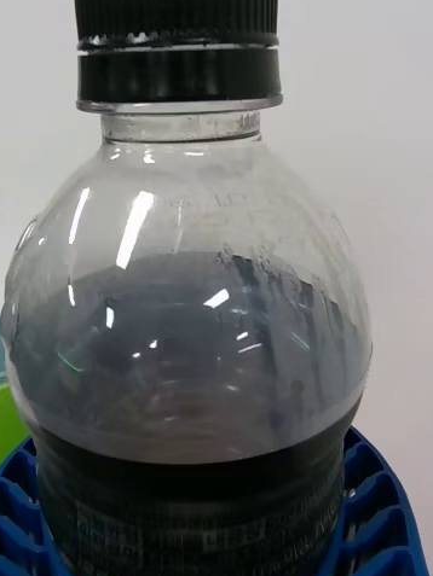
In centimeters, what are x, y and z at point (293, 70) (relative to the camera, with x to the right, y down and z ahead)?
(6.2, -17.6, 37.9)

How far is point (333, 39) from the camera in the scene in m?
0.355

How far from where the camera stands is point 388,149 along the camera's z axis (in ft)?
1.196

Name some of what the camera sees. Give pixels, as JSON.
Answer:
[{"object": "bottle", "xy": [189, 362]}]

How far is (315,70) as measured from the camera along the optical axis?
1.212 feet

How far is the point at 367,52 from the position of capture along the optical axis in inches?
13.78

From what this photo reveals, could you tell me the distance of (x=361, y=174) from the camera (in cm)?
37.9

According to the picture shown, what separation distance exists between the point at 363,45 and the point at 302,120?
0.069 m

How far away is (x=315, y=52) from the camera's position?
364 millimetres

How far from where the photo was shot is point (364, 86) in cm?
35.7

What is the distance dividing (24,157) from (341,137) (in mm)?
485

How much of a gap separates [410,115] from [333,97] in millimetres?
59

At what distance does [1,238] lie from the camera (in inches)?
31.22

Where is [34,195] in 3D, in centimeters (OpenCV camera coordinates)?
(-26.8, -13.8, 68.2)
